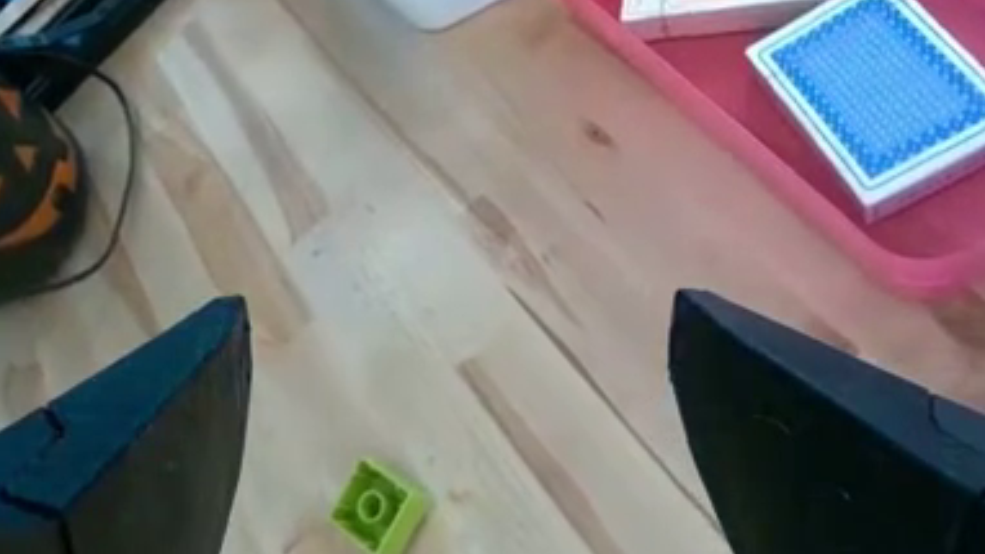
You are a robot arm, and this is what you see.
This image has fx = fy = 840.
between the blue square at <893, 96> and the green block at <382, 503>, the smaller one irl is the green block.
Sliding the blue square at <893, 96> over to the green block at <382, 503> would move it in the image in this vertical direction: down.
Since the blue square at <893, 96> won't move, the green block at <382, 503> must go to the right in the image to meet it.
